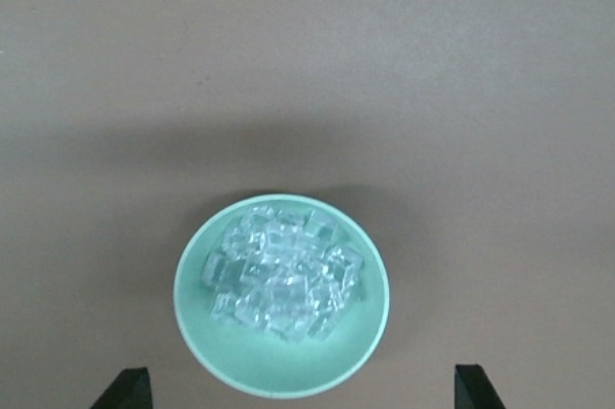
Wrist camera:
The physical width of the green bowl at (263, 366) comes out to 13.5 cm.
